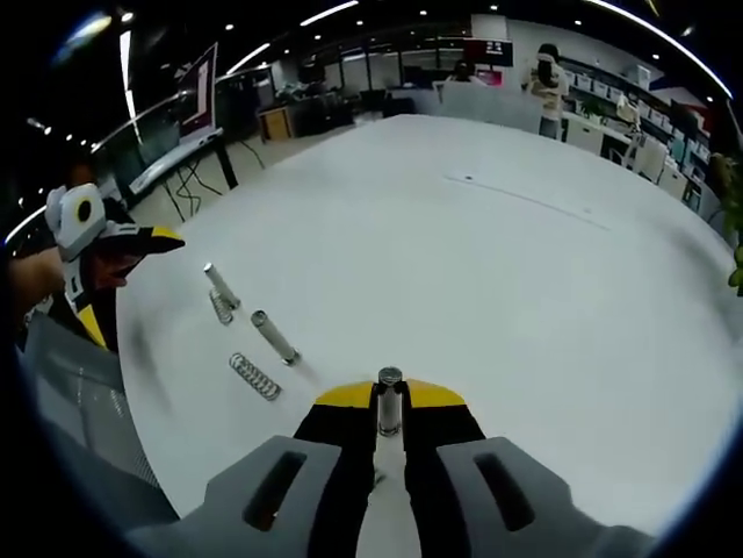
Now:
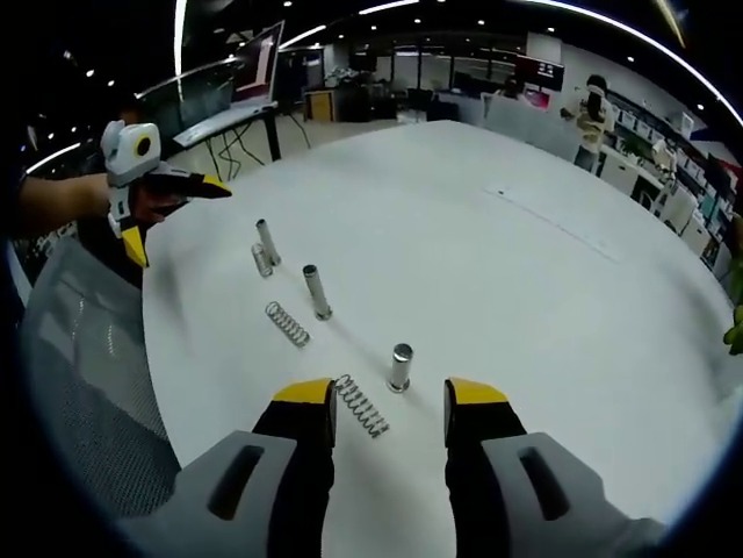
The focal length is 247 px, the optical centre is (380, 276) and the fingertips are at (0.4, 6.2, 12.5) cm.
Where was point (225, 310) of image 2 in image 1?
[194, 369]
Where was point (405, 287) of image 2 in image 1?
[377, 308]
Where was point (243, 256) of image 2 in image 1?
[204, 304]
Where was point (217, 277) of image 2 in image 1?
[183, 333]
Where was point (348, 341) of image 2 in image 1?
[322, 384]
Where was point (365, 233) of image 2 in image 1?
[325, 253]
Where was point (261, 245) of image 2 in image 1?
[217, 290]
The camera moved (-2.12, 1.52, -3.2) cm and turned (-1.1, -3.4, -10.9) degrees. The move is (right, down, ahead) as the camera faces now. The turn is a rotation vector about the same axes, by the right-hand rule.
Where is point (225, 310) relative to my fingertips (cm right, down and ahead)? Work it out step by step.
Same point in image 1: (194, 369)
Lens distortion: too large to triangulate
Estimated depth ≈ 22.6 cm
Right of the camera ≈ -16.6 cm
Down from the camera ≈ 3.7 cm
From the fingertips = (right, down, depth) − fingertips = (-16.6, 3.7, 22.6) − (0.4, 6.2, 12.5) = (-17.0, -2.5, 10.1) cm
Is that point where the fingertips would close? no
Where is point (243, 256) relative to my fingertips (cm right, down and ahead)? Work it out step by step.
Same point in image 1: (204, 304)
Lens distortion: too large to triangulate
Estimated depth ≈ 28.8 cm
Right of the camera ≈ -18.0 cm
Down from the camera ≈ -2.6 cm
From the fingertips = (right, down, depth) − fingertips = (-18.0, -2.6, 28.8) − (0.4, 6.2, 12.5) = (-18.4, -8.8, 16.3) cm
Is that point where the fingertips would close? no
